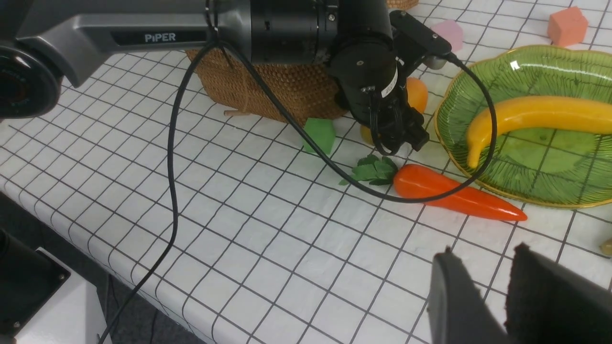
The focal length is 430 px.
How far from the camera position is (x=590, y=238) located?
0.447 metres

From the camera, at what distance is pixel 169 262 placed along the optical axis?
0.543m

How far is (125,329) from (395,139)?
1.203m

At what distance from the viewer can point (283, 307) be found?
0.474 metres

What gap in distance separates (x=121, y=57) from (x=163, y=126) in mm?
264

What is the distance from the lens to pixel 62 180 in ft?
2.233

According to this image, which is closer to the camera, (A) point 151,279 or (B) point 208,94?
(A) point 151,279

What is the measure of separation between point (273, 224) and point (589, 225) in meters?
0.350

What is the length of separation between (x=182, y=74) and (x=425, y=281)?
1.855 feet

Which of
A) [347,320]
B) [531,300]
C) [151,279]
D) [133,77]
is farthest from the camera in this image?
[133,77]

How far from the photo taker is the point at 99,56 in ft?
1.031

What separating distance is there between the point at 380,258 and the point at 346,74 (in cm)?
21.7

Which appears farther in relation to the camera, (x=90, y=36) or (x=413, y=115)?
(x=413, y=115)

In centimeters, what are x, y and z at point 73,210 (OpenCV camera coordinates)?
(-35.2, 4.5, 63.4)

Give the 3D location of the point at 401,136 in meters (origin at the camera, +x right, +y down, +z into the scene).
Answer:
(0.095, -0.048, 0.477)

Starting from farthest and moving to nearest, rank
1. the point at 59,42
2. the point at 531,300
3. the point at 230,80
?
the point at 230,80, the point at 59,42, the point at 531,300

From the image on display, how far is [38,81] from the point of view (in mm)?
294

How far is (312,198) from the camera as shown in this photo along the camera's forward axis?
55.5 cm

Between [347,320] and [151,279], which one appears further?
[151,279]

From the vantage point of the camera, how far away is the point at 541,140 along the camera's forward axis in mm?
534

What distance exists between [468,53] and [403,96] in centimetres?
27.1

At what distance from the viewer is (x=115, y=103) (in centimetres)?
77.7

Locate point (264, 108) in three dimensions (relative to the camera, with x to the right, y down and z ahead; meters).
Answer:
(-0.076, -0.107, 0.648)
